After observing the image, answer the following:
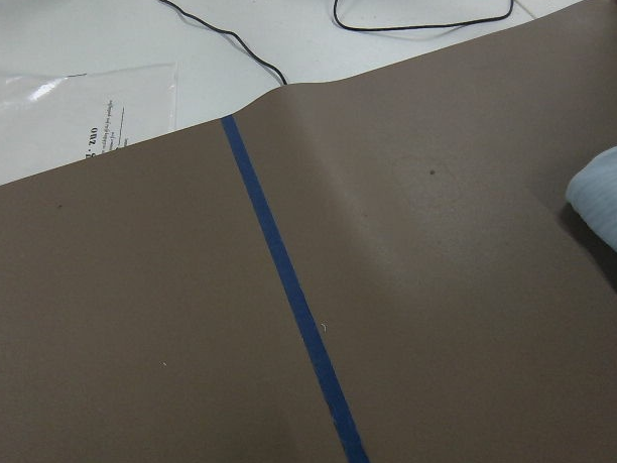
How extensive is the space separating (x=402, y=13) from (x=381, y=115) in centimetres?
31.4

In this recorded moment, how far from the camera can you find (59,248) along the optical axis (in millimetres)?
320

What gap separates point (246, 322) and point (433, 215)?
139 millimetres

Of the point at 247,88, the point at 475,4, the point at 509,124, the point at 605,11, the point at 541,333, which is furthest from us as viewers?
the point at 475,4

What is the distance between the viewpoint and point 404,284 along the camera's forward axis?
0.932 feet

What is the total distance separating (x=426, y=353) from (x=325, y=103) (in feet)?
0.689

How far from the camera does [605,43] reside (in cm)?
38.6

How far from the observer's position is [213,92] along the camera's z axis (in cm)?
54.9

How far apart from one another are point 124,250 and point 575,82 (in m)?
0.360

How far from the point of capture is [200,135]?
14.40 inches

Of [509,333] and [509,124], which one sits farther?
[509,124]

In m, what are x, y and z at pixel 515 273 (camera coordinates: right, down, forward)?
(0.125, 0.026, 0.282)

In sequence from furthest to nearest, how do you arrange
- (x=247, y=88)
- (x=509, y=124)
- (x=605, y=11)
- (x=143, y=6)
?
(x=143, y=6) > (x=247, y=88) > (x=605, y=11) > (x=509, y=124)

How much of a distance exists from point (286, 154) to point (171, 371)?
0.557ft

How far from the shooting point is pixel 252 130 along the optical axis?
36.3 centimetres

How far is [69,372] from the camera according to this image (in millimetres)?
273

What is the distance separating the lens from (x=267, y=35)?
0.600 meters

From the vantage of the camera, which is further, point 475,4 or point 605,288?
point 475,4

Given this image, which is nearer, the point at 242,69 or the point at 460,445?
the point at 460,445

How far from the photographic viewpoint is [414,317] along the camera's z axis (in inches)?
10.73

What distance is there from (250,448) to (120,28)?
1.933 feet

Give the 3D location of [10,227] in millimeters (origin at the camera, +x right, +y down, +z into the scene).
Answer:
(-211, -3, 334)

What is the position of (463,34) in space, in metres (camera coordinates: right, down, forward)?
(0.189, -0.241, 0.573)
